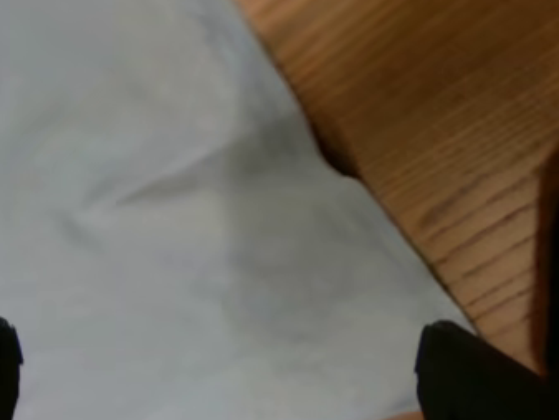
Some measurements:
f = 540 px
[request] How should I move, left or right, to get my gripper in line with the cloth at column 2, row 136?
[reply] Left, as far as I can tell.
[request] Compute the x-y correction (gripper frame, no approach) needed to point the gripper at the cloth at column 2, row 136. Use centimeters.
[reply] It's 9.9 centimeters left and 2.4 centimeters down in the gripper's frame.
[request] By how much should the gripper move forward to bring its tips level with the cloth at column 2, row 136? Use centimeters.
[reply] Looks like 15.2 centimeters.
